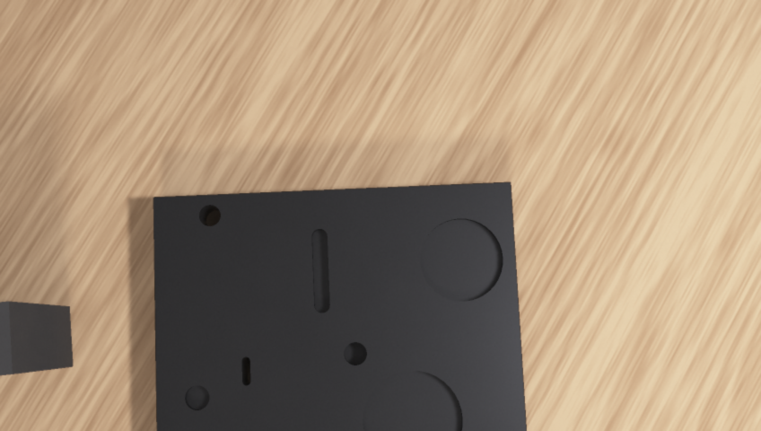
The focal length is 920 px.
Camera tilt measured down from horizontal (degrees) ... 83 degrees
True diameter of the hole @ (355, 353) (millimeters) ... 11 mm
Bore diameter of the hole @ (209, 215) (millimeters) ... 11 mm
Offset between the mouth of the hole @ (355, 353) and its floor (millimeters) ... 10 mm
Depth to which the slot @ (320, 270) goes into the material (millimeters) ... 6 mm
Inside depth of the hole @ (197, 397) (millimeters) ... 4 mm
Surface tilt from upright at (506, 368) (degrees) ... 90 degrees
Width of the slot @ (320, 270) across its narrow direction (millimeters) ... 8 mm
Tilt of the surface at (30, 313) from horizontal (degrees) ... 90 degrees
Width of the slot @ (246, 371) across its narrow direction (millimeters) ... 4 mm
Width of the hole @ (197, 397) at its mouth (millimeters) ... 12 mm
